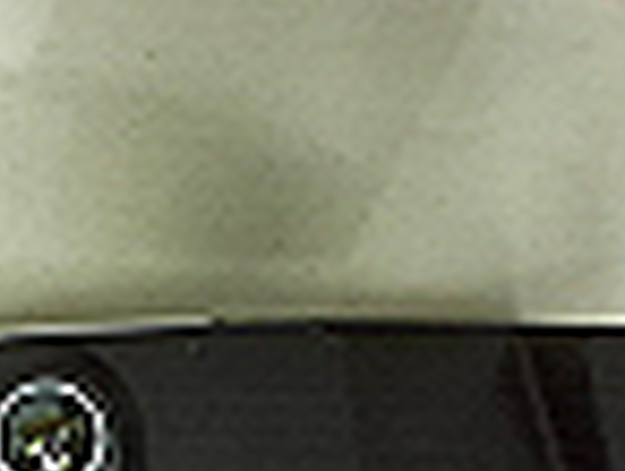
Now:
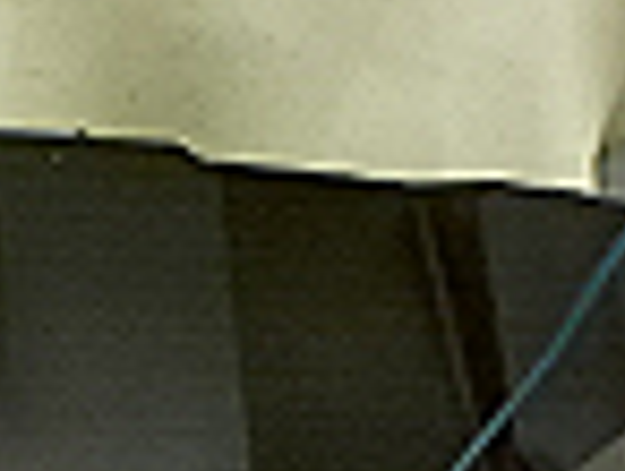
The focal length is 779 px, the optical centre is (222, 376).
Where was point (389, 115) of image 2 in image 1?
[457, 225]
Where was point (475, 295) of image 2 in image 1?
[587, 446]
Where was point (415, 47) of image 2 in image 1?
[479, 156]
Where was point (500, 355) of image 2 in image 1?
out of view
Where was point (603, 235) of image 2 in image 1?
out of view
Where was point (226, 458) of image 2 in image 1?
out of view
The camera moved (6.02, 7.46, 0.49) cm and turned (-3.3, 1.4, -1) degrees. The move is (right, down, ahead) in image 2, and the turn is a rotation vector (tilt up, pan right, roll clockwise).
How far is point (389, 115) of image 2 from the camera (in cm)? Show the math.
Same point in image 1: (457, 225)
Lens distortion: small
Corrected for the turn = (457, 225) rotated by (3.3, -1.4, 1) degrees = (442, 183)
Parallax in y = 183 - 115 = 68 px
Pixels from centre = 183 - 376 = -193 px
Depth = (focal length × move down - pixels from centre × move ahead) / parallax = (779 × 7.46 - (-193) × 0.49) / 68 = (5811.34 - (-94.57)) / 68 = 5905.91 / 68 = 86.9 cm
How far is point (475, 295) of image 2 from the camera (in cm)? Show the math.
Same point in image 1: (587, 446)
Lens distortion: small
Corrected for the turn = (587, 446) rotated by (3.3, -1.4, 1) degrees = (562, 407)
Parallax in y = 407 - 295 = 112 px
Pixels from centre = 407 - 376 = 31 px
Depth = (focal length × move down - pixels from centre × move ahead) / parallax = (779 × 7.46 - 31 × 0.49) / 112 = (5811.34 - 15.19) / 112 = 5796.15 / 112 = 51.8 cm
